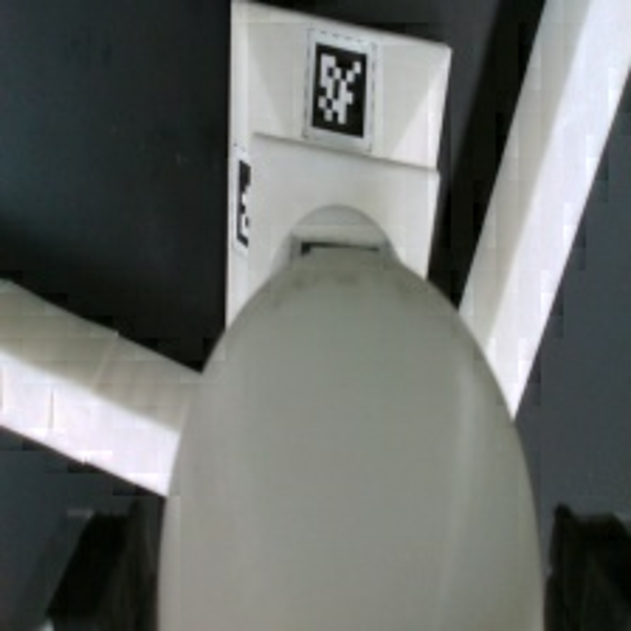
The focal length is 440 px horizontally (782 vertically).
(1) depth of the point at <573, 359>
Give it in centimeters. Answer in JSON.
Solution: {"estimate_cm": 21.7}
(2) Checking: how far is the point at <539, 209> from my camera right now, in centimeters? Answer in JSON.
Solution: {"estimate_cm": 16.6}
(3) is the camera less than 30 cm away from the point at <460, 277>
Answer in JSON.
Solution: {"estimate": true}
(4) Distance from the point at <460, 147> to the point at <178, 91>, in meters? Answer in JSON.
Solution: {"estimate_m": 0.119}
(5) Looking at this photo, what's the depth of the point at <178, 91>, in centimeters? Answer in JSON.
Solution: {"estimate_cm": 18.3}
